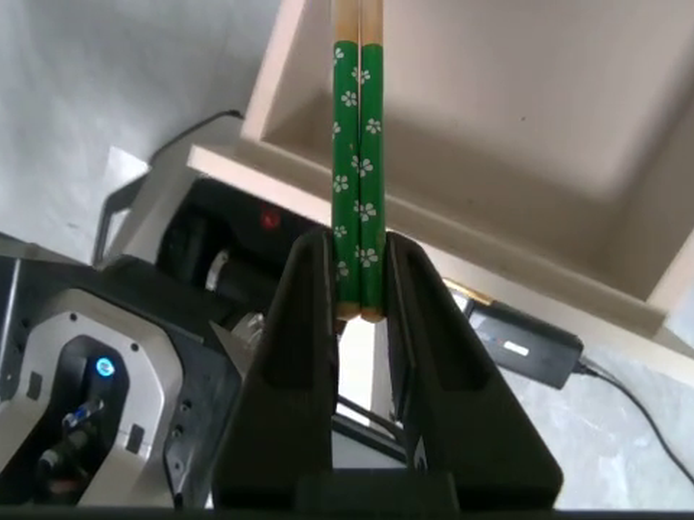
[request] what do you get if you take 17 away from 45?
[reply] 28
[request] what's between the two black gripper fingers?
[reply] a pair of green sticks with white flowers on them is between the black fingers.
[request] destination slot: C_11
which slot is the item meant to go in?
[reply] it should go in slot C_11.
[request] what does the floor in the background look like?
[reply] grey and smooth, slightly mottled
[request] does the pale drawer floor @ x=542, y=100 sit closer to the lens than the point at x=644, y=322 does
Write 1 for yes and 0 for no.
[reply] 0
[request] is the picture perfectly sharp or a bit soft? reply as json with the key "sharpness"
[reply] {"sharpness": "a bit soft"}
